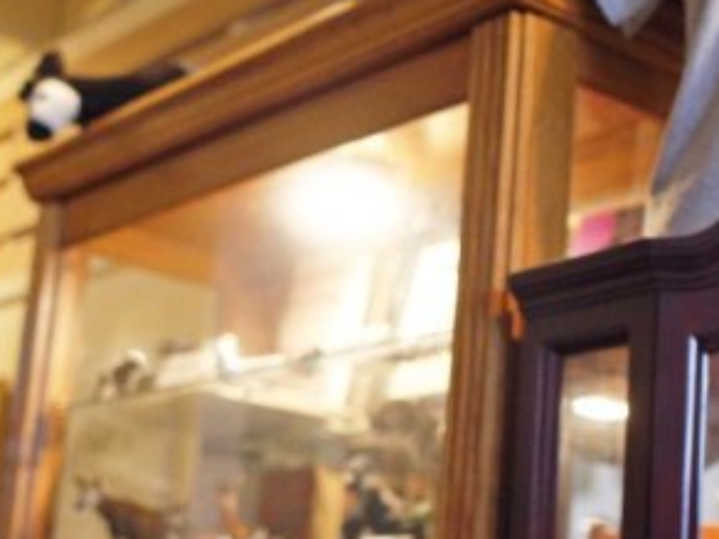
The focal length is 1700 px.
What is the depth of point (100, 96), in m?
2.992
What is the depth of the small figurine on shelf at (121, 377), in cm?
296.7
